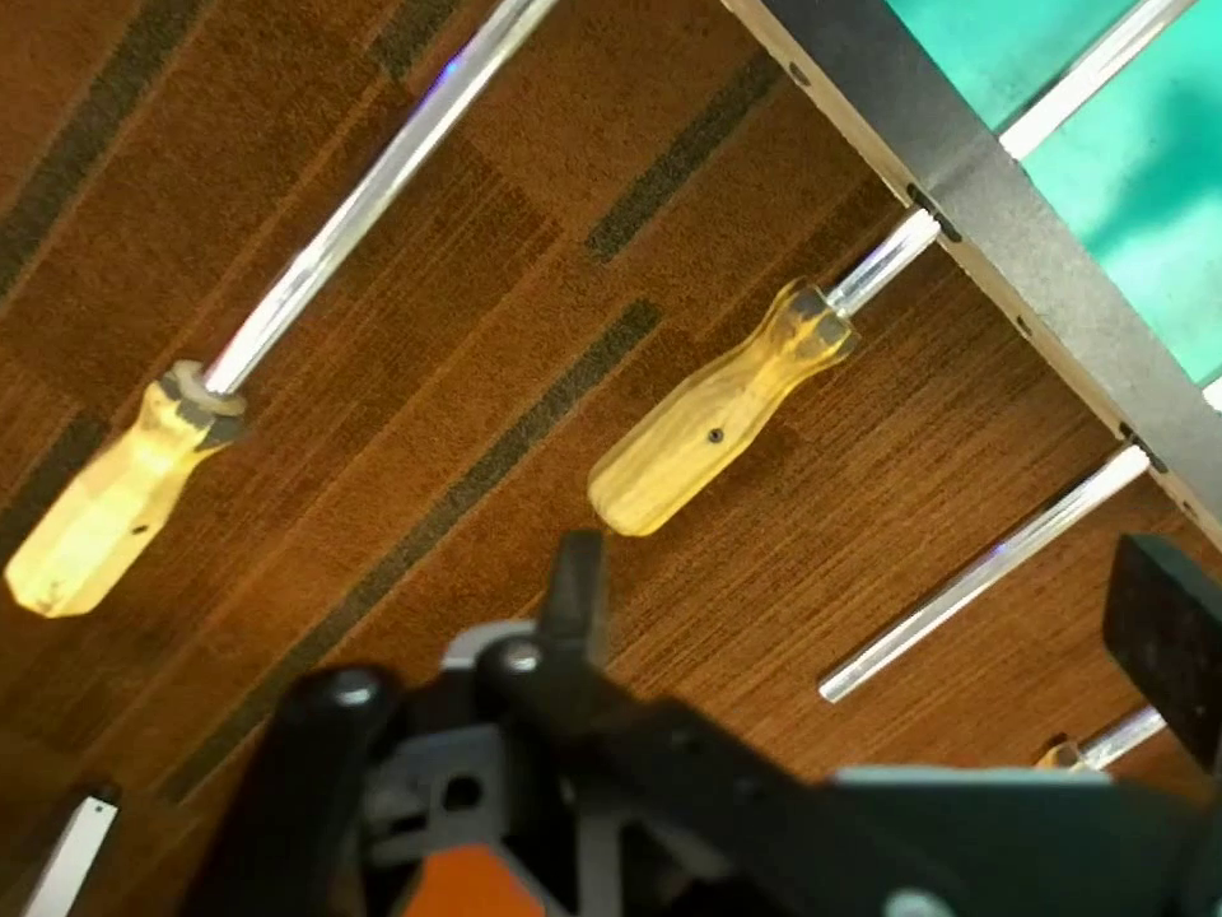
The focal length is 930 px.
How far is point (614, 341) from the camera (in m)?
1.25
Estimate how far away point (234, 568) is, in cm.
137.7
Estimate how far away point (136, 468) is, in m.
0.34
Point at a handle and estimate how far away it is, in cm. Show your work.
Location: (698, 431)
Edges: (603, 517), (830, 309)
Apparent size = sqrt((830 - 603)^2 + (517 - 309)^2) = 308 px
Physical size: about 11.4 cm
Depth = focal length * physical size / apparent size = 930 * 11.4 / 308 = 34.4 cm
